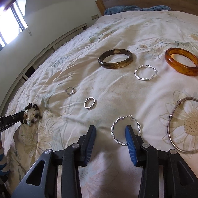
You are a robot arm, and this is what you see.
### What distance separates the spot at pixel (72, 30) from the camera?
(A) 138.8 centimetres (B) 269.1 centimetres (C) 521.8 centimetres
A

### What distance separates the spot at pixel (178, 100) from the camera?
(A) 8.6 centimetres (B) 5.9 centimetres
A

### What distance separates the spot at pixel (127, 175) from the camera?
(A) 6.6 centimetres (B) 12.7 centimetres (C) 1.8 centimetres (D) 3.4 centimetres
A

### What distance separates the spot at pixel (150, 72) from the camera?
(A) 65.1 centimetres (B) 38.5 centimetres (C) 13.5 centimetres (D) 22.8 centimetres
C

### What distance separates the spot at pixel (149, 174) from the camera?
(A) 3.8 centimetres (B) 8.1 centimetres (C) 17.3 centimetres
A

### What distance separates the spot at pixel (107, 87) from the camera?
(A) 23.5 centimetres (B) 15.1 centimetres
B

